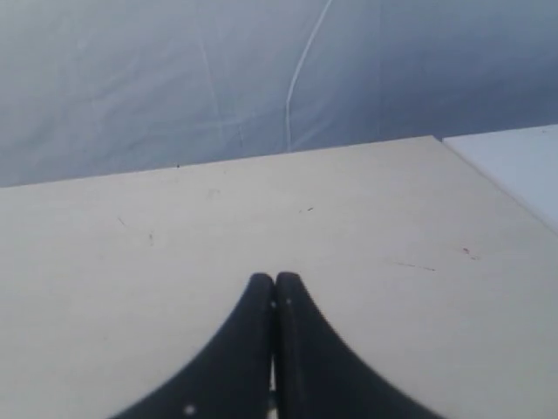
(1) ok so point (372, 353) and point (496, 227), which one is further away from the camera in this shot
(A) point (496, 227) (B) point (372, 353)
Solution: A
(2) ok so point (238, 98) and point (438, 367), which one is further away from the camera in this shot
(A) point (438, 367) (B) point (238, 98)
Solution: B
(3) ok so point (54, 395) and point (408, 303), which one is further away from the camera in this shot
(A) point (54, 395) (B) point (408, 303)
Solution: B
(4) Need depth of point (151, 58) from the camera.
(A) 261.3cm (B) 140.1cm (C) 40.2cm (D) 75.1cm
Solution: D
